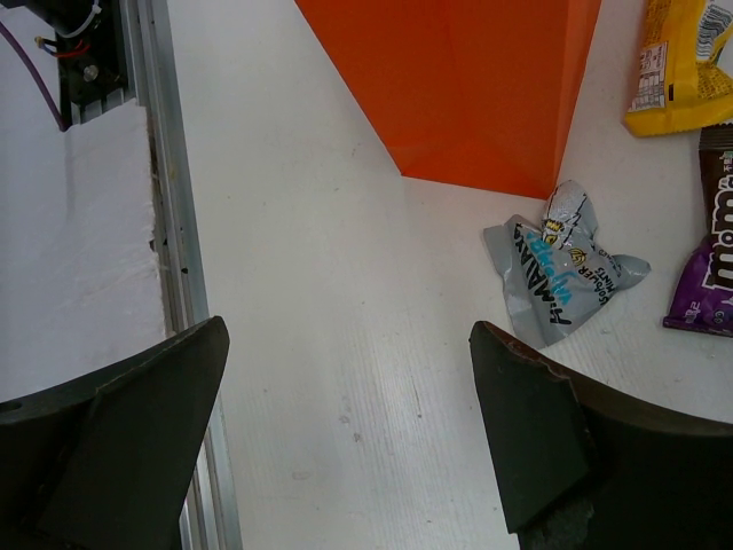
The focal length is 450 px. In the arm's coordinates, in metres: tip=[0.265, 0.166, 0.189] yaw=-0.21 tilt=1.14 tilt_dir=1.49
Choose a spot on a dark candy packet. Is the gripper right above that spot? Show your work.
Dark candy packet: pixel (701, 308)
Going straight down, the gripper lands at: (429, 361)
Offset right in the picture ≈ 0.162 m
Offset up in the picture ≈ 0.027 m
Picture right, in the arm's axes = (cos(yaw), sin(yaw)) = (cos(-0.21), sin(-0.21)) = (0.978, -0.208)
Picture up, in the arm's axes = (-sin(yaw), cos(yaw)) = (0.208, 0.978)
Move = offset right × picture right + offset up × picture up = 0.162 × (0.978, -0.208) + 0.027 × (0.208, 0.978) = (0.164, -0.007) m
New position = tip + move = (0.265, 0.166) + (0.164, -0.007) = (0.429, 0.159) m
Length of the move = √(0.164² + (-0.007)²) = 0.164 m
Lined up (within 0.02 m)? 0.164 ≥ 0.02, so no
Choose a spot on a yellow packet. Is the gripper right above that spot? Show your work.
Yellow packet: pixel (685, 60)
Going straight down, the gripper lands at: (429, 361)
Offset right in the picture ≈ 0.166 m
Offset up in the picture ≈ 0.172 m
Picture right, in the arm's axes = (cos(yaw), sin(yaw)) = (cos(-0.21), sin(-0.21)) = (0.978, -0.208)
Picture up, in the arm's axes = (-sin(yaw), cos(yaw)) = (0.208, 0.978)
Move = offset right × picture right + offset up × picture up = 0.166 × (0.978, -0.208) + 0.172 × (0.208, 0.978) = (0.198, 0.134) m
New position = tip + move = (0.265, 0.166) + (0.198, 0.134) = (0.463, 0.300) m
Length of the move = √(0.198² + 0.134²) = 0.239 m
Lined up (within 0.02 m)? 0.239 ≥ 0.02, so no
